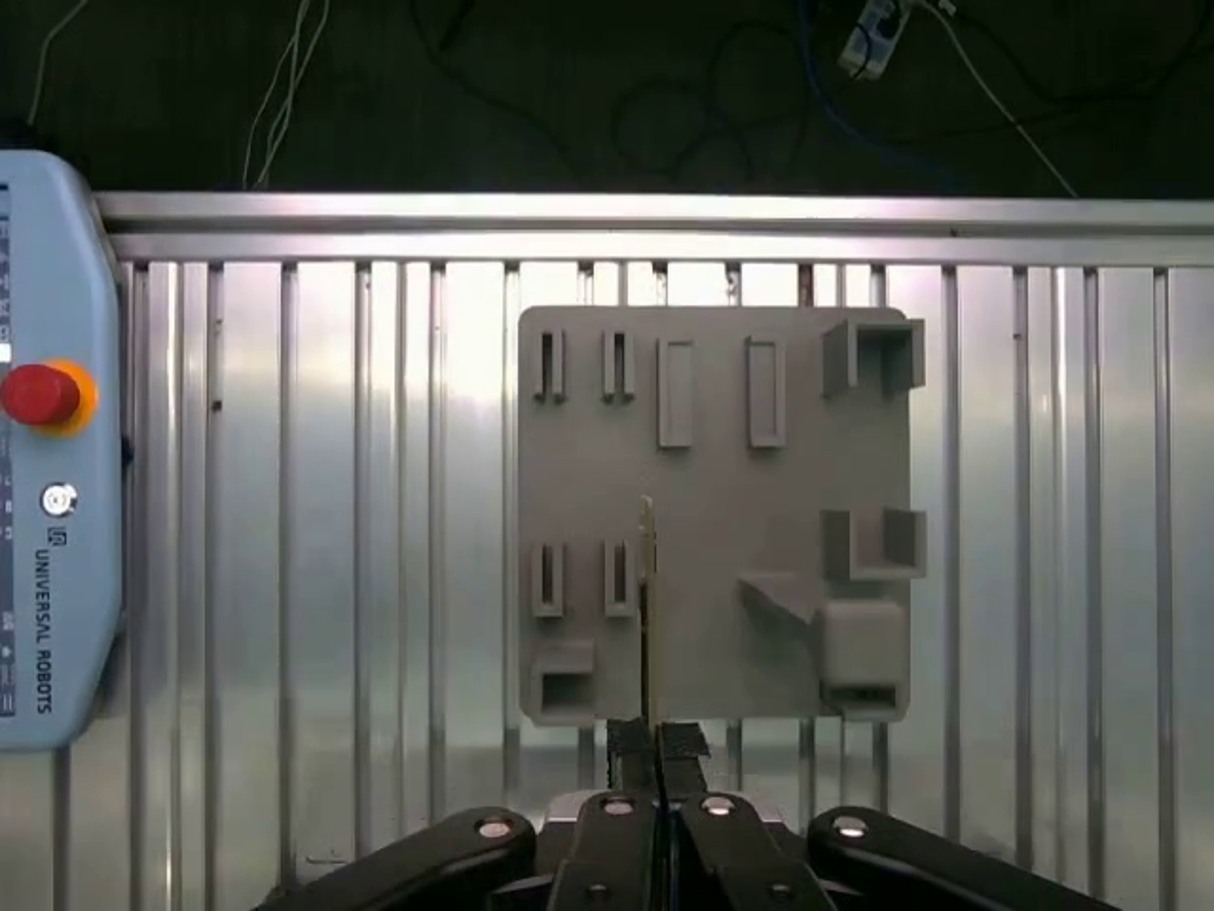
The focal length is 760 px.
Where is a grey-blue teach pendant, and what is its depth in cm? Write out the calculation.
Pixel: (46, 551)
Edge pixels: (61, 160), (61, 746)
Span in the image = 746 - 160 = 586 px
Real span ≈ 28.9 cm
Depth = focal length * real span / span in the image = 760 * 28.9 / 586 = 37.5 cm
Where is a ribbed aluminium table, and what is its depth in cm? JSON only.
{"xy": [342, 572], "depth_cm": 39.9}
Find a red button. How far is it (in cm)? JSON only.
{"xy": [38, 395], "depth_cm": 34.4}
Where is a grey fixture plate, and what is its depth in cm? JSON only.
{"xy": [719, 515], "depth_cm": 39.7}
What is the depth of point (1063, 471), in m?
0.41
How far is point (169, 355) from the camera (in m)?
0.40
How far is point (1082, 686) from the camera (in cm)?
40.6
